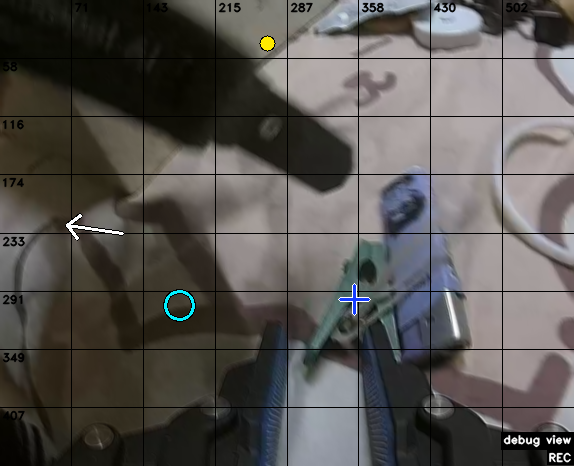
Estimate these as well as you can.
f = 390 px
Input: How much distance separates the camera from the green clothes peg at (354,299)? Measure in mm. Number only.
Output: 126
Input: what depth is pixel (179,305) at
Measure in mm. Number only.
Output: 149
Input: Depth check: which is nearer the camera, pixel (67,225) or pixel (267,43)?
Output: pixel (67,225)
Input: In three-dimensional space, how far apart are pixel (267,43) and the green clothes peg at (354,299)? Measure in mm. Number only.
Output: 226
